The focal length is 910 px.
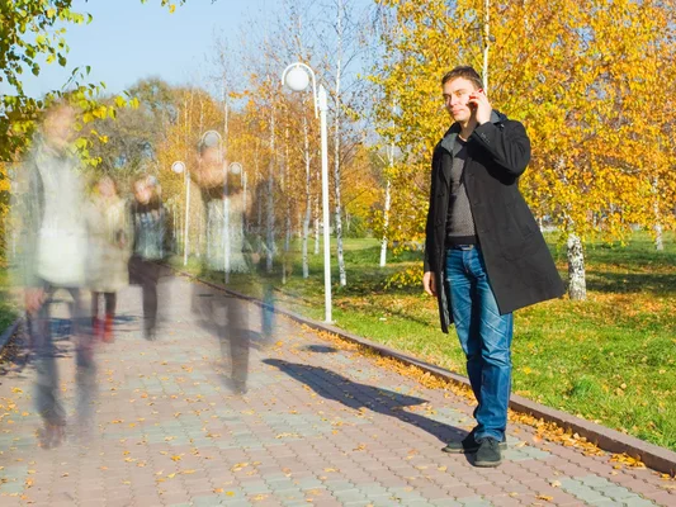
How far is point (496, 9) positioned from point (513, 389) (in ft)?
28.5

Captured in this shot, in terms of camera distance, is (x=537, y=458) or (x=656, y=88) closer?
(x=537, y=458)

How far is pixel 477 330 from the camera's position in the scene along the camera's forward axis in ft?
17.4

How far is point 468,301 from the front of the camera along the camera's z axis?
534 cm

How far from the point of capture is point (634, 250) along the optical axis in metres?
39.7

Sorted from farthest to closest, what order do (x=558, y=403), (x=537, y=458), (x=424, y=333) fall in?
1. (x=424, y=333)
2. (x=558, y=403)
3. (x=537, y=458)

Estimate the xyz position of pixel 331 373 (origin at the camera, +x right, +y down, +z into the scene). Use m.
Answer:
(-0.06, 1.19, 9.00)

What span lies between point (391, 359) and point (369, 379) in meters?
1.23

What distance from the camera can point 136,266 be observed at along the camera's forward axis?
11097 mm

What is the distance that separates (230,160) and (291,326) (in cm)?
2016

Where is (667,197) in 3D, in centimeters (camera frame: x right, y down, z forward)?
(601, -103, 1667)

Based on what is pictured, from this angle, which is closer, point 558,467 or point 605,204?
point 558,467

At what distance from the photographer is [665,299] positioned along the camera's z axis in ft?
57.3

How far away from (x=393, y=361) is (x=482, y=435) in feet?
14.2

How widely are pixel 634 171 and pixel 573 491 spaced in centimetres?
1230

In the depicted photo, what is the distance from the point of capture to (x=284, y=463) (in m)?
5.37

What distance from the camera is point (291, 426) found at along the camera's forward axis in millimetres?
6426

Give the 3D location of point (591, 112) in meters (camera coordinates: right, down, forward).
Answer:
(4.09, -2.28, 14.72)

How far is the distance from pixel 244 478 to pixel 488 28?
1063 cm

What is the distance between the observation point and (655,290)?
63.8 ft

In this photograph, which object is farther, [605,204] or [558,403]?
[605,204]

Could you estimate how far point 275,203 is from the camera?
34.7 m

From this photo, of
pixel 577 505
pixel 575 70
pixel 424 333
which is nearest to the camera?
pixel 577 505
